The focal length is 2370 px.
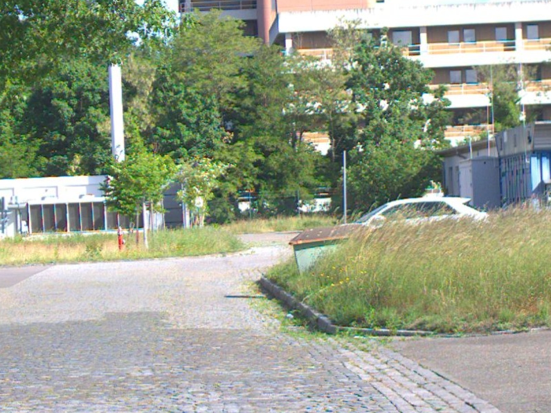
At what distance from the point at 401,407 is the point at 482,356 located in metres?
5.75

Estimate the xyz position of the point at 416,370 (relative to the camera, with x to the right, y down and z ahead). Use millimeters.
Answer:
(1341, 1549, 22665)

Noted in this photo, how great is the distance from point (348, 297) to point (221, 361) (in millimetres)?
9813

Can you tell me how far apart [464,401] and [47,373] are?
5563 mm

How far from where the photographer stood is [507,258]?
28909mm

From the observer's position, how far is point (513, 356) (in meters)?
23.3

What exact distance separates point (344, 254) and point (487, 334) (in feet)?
52.1

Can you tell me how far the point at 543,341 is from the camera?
83.1 feet

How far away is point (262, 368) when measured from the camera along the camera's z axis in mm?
23318

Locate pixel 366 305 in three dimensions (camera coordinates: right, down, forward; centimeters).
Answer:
(118, 129, 3105)

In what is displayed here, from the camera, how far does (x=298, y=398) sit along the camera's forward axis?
62.8ft

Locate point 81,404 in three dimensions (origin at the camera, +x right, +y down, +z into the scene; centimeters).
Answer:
(-157, 159, 1912)

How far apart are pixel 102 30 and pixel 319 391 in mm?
25598

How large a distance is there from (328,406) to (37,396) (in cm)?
303

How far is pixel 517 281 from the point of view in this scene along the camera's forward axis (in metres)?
28.6

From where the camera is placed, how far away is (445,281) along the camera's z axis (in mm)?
29158

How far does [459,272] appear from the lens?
1155 inches

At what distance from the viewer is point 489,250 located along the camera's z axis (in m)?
30.0
